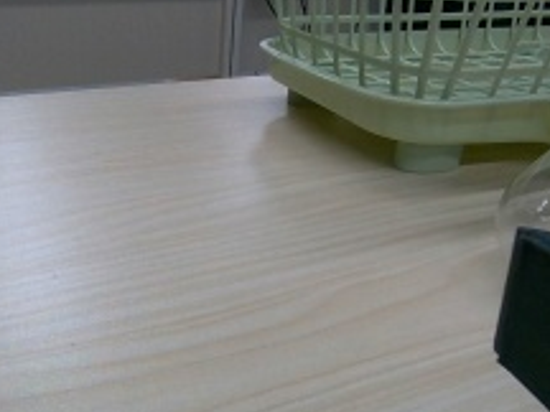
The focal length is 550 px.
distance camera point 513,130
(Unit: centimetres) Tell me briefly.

The depth of point 513,130 is 36 centimetres.

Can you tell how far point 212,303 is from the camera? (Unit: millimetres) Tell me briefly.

Looking through the camera, point 212,303 is about 216 millimetres away.

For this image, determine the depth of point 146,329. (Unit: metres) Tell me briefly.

The camera sees point 146,329 at a depth of 0.20 metres.

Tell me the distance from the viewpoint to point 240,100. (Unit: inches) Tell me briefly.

Point 240,100 lies at roughly 18 inches from the camera.

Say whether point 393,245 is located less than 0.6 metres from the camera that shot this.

yes

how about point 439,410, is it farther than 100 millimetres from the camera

yes

